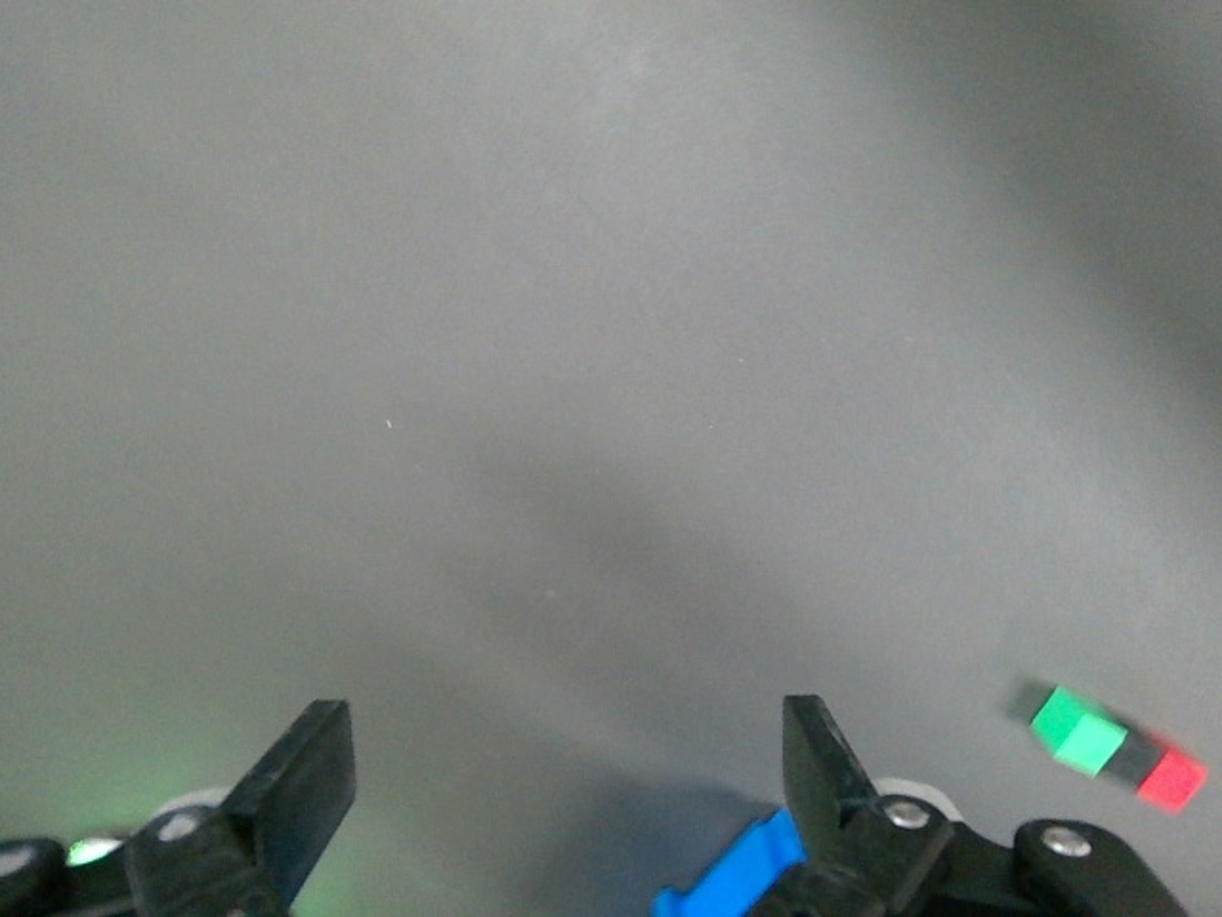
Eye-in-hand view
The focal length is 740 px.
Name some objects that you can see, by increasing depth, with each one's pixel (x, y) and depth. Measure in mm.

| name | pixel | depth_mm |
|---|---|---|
| green cube | [1075, 730] | 522 |
| red cube | [1177, 776] | 536 |
| blue plastic object | [768, 847] | 543 |

